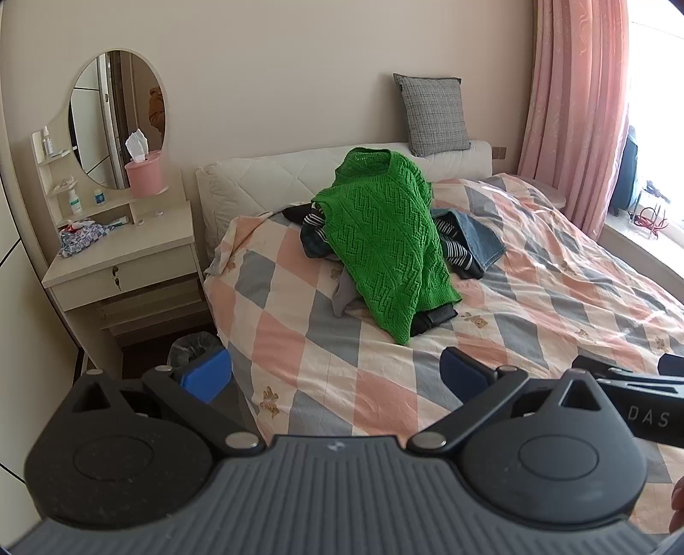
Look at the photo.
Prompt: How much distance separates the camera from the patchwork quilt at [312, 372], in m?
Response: About 0.663 meters

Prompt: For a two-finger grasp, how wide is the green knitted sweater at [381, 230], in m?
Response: About 0.243 meters

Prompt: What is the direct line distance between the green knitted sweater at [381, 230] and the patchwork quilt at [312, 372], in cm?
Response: About 36.4 centimeters

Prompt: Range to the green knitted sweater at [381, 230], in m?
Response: About 0.743 meters

